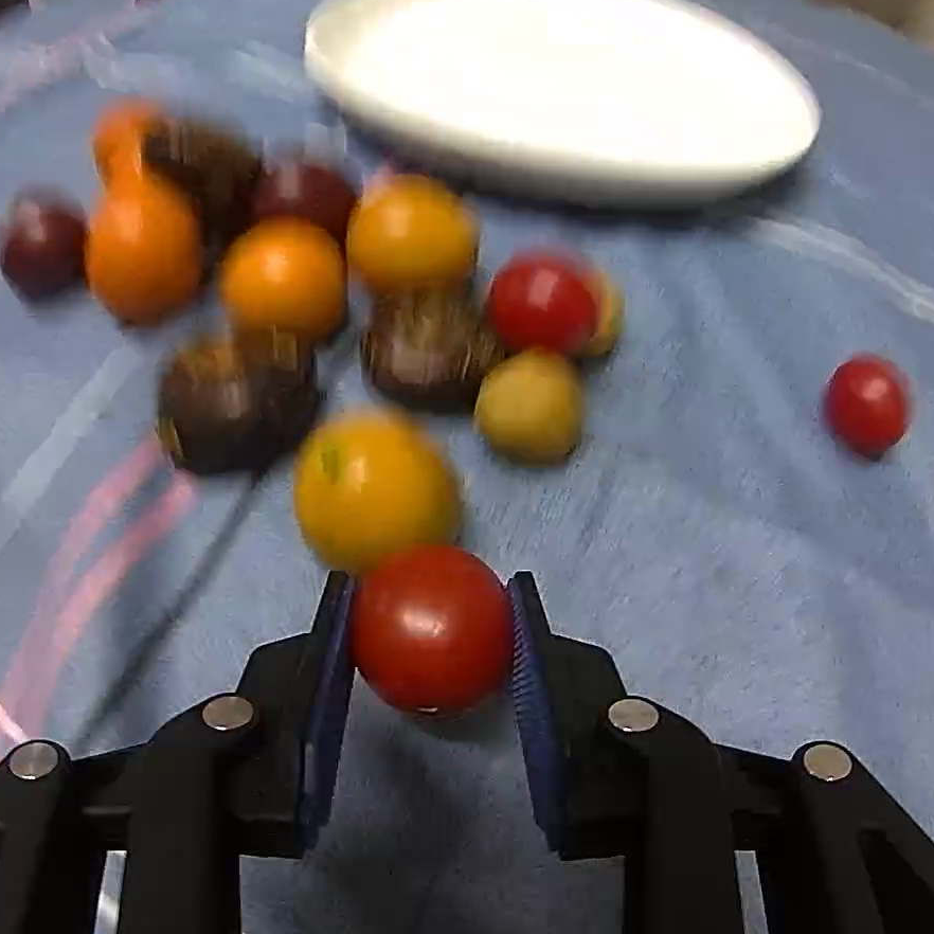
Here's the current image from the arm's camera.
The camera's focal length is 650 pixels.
With left and right reversed by mistake, which of the yellow-green fruit at 532,396 or the orange fruit at 284,271 would be picked as 'the one on the right'? Format: JSON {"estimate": "the orange fruit"}
Suppose the orange fruit at 284,271 was accidentally set down in the yellow-green fruit at 532,396's spot. To return it, should it go right or left in this view? Format: JSON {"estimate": "left"}
